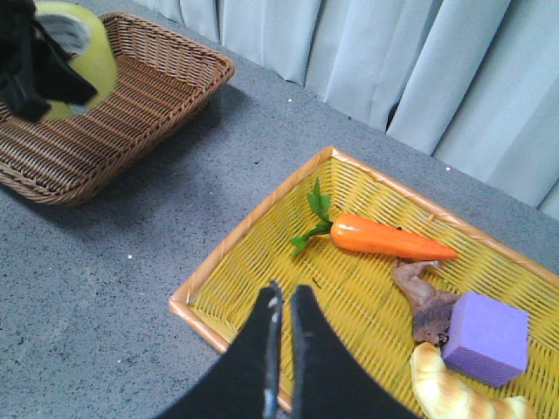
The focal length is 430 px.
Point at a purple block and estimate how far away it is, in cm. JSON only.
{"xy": [486, 348], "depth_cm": 39.1}
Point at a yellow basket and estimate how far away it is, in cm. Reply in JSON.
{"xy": [365, 309], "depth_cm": 46.5}
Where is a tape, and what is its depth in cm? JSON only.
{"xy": [74, 26], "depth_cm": 40.9}
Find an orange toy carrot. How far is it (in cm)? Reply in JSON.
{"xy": [355, 233], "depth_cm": 48.1}
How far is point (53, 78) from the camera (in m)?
0.351
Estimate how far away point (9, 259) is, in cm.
45.4
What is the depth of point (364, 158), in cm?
63.5
